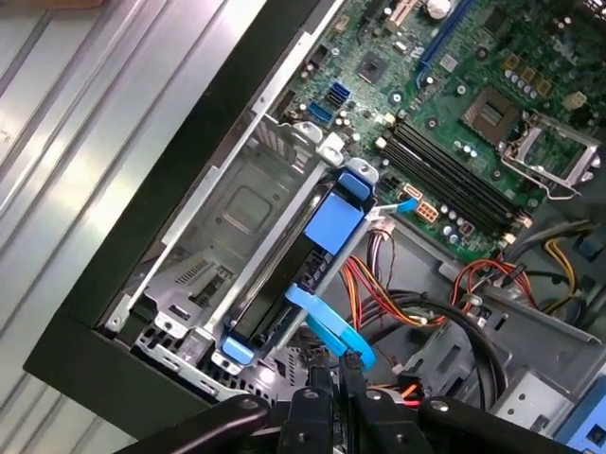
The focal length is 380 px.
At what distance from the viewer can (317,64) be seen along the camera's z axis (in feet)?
1.03

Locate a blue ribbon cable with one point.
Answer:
[322,323]

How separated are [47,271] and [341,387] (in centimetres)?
33.0

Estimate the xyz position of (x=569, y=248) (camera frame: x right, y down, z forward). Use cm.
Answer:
(25.9, 1.6, 35.9)

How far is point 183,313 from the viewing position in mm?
210

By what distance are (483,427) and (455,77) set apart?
1.032 feet

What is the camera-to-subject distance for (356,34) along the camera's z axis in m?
0.32

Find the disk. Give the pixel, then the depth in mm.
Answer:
(331,226), 195 mm

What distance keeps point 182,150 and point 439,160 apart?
23.9cm

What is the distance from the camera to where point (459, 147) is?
338 mm

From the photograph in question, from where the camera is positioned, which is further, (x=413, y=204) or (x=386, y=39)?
(x=386, y=39)

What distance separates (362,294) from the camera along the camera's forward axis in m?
0.31

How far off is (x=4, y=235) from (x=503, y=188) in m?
0.46

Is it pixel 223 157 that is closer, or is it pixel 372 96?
pixel 223 157

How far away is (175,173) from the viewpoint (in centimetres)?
17.3

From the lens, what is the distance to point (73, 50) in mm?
330

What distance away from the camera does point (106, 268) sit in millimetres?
174

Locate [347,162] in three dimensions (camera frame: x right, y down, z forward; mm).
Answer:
(23, -35, 191)

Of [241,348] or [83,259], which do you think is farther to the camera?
[83,259]
